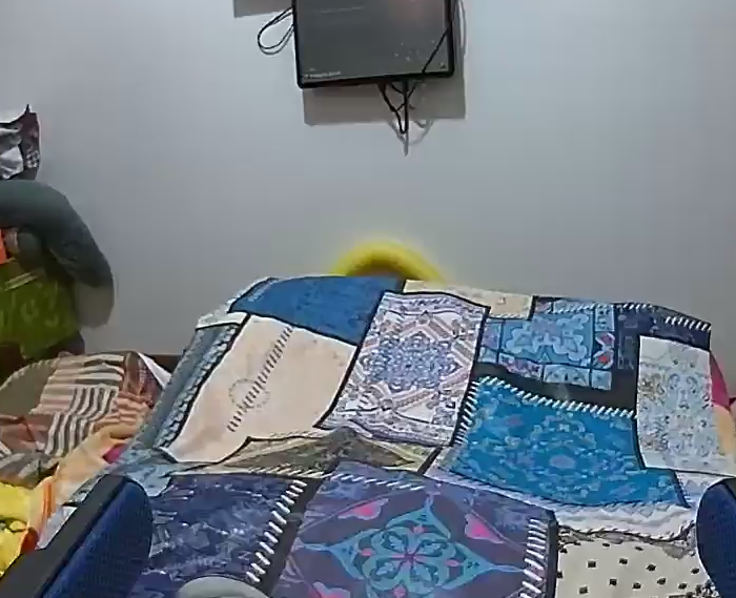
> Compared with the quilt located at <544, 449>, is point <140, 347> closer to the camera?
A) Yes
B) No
B)
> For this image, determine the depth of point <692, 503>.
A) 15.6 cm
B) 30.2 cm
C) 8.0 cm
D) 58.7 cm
D)
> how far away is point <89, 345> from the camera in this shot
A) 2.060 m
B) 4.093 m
A)
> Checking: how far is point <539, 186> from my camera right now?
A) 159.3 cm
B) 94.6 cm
A)
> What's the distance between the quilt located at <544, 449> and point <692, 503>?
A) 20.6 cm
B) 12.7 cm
A)
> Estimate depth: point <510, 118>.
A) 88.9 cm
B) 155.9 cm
B)
